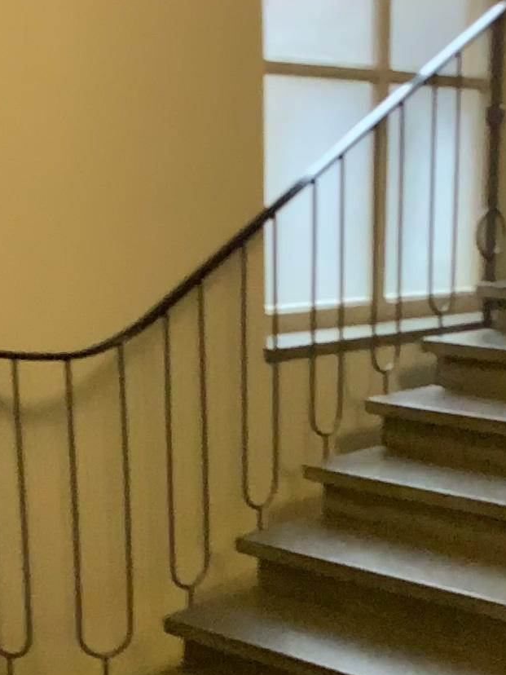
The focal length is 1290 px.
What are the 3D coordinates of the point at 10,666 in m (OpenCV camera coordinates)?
(-0.67, 0.90, 3.50)

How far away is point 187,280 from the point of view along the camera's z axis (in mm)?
3741

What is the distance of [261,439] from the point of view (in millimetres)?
4041

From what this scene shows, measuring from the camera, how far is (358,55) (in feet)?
15.2

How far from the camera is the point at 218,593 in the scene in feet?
12.1

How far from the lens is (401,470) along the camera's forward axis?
12.7ft

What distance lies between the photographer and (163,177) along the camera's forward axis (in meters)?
3.83

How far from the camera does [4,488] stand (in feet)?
11.5

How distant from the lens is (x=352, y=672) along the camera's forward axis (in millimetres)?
3108

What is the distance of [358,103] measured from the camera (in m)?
4.63
